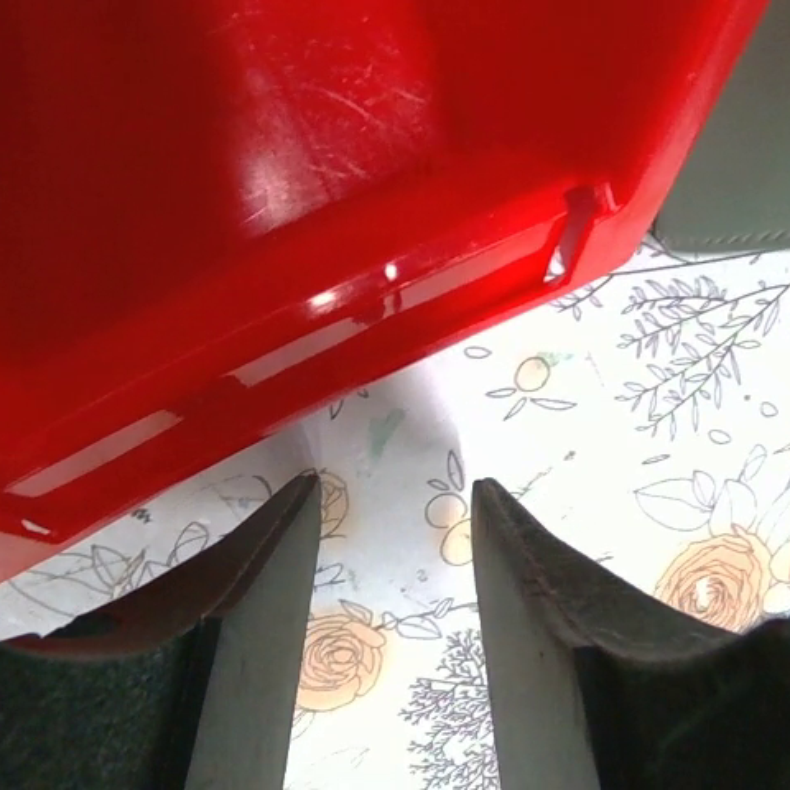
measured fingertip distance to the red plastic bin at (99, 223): 7.7 centimeters
